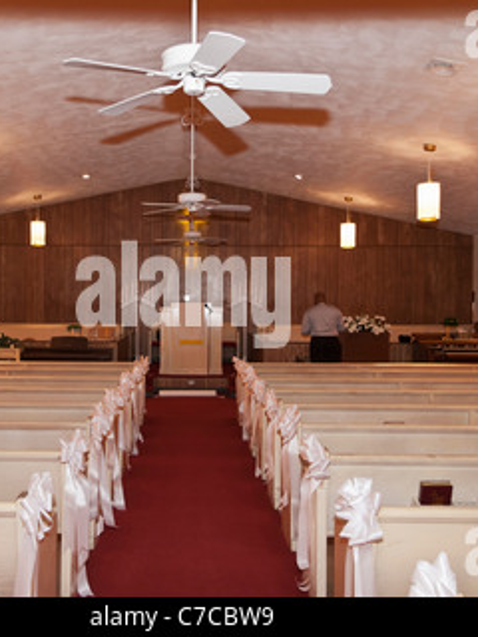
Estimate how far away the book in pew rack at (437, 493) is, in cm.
317.6
